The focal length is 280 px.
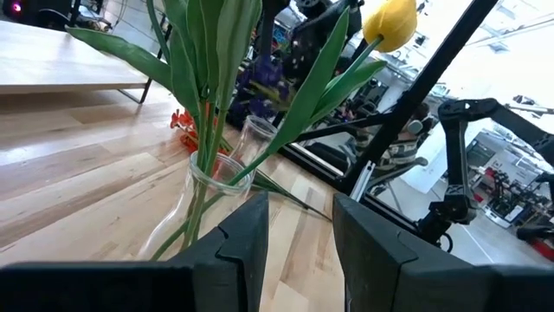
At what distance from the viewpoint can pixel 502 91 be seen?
3906mm

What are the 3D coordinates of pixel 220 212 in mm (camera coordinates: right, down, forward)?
(-43, 40, 205)

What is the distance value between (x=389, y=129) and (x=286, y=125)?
0.545 meters

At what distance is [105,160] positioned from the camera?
36.8cm

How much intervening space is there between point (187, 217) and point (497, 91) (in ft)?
16.370

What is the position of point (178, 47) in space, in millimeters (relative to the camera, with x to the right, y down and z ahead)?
(-66, -73, 184)

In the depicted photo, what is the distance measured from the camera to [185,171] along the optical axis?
1.481ft

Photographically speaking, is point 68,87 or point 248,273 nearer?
point 248,273

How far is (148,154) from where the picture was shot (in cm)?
43.3

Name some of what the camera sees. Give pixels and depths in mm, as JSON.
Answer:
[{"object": "tulip vase", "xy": [212, 199], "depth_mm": 192}]

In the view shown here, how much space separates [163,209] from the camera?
0.349 meters

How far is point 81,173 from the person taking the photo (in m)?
0.328

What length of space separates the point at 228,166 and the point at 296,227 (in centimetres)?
30.1

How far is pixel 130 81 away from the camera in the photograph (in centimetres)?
51.2

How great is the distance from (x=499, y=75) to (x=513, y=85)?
0.216m

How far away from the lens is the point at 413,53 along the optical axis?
4.057 m

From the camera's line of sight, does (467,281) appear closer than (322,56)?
Yes

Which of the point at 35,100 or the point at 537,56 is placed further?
the point at 537,56
